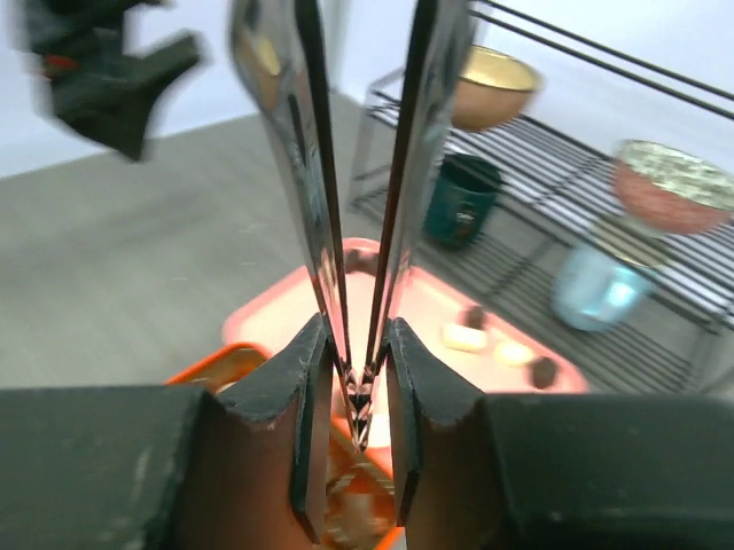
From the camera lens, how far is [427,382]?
0.089m

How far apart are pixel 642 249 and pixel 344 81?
0.676 metres

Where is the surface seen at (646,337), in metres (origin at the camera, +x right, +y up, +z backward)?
(0.320, -0.073, -0.513)

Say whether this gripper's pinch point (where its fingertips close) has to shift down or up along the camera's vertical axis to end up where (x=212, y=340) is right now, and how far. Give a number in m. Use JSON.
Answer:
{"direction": "down", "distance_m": 0.044}

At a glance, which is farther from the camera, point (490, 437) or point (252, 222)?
point (252, 222)

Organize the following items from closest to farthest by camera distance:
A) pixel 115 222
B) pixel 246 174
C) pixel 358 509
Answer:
pixel 358 509 < pixel 115 222 < pixel 246 174

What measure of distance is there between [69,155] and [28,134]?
0.064m

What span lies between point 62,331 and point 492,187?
0.458 meters

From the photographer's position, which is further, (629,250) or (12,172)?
(12,172)

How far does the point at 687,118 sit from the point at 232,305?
22.43 inches

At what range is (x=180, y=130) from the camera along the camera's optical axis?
0.673m

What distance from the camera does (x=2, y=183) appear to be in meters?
0.522

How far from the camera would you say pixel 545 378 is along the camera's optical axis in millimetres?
434

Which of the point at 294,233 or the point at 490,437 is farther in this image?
the point at 294,233

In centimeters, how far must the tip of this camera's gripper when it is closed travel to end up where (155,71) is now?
22.5

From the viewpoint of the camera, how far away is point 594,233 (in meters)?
0.420

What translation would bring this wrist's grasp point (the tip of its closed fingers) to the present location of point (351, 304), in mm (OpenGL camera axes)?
(-16, -14, -327)

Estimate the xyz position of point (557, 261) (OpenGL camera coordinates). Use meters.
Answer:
(0.248, 0.017, -0.587)

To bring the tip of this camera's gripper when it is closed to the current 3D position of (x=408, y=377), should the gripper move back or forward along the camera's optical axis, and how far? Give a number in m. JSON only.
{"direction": "back", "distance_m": 0.056}

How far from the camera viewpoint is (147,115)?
300 mm

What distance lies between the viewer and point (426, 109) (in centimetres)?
6.3

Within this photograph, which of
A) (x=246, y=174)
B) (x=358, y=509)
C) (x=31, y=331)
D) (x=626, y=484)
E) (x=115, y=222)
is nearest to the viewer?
(x=626, y=484)

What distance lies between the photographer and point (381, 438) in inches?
14.25

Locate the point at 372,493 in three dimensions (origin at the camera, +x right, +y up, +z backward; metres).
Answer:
(0.002, -0.155, -0.317)

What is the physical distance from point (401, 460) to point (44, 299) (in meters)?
0.453

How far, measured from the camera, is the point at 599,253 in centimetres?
41.7

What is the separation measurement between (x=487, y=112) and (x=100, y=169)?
48.3cm
